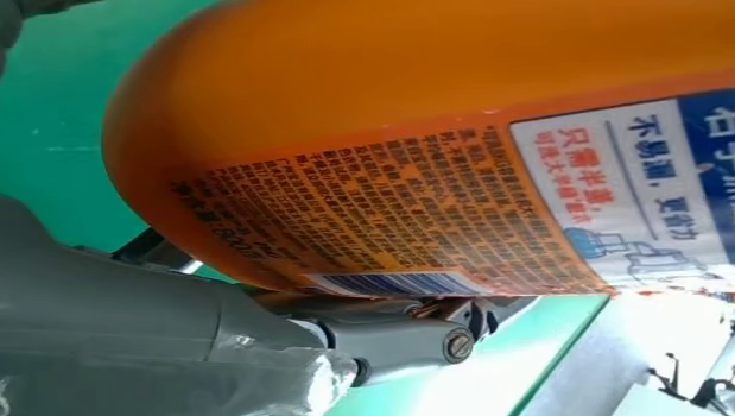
What depth does the camera see the surface at column 393, row 84 at? (Unit: meters) Just the number.
Answer:
0.083
Please tell me the depth of the surface at column 390, row 77 as seen from the camera. (Unit: meters) Just the number.
Answer:
0.083
distance from camera to the surface at column 335, row 55? (Unit: meters) Just the number.
Answer:
0.087
Give me the depth of the surface at column 328, row 32. (Unit: meters) Just the number.
Answer:
0.087
If I drew a straight line from the surface at column 390, row 77 to the surface at column 335, row 55, how long would it be? (Unit: meters) Just the number.
Answer:
0.011
Straight-line distance, the surface at column 393, row 84 to the surface at column 328, row 32? (Unit: meters) Just the number.
Answer:
0.015
